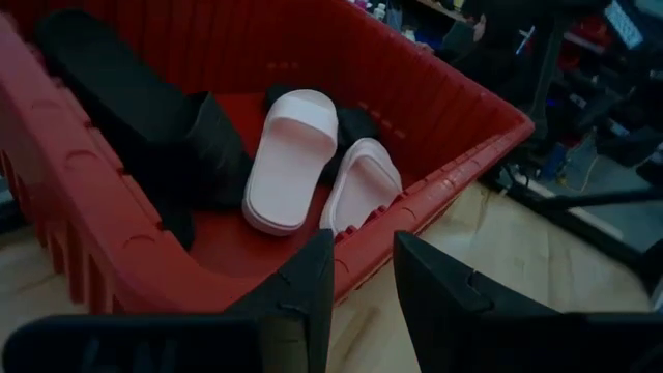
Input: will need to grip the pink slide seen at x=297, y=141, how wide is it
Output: 3.4 inches
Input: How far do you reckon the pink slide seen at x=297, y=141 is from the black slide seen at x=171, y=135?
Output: 6.1 inches
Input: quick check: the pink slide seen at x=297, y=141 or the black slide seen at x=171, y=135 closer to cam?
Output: The black slide
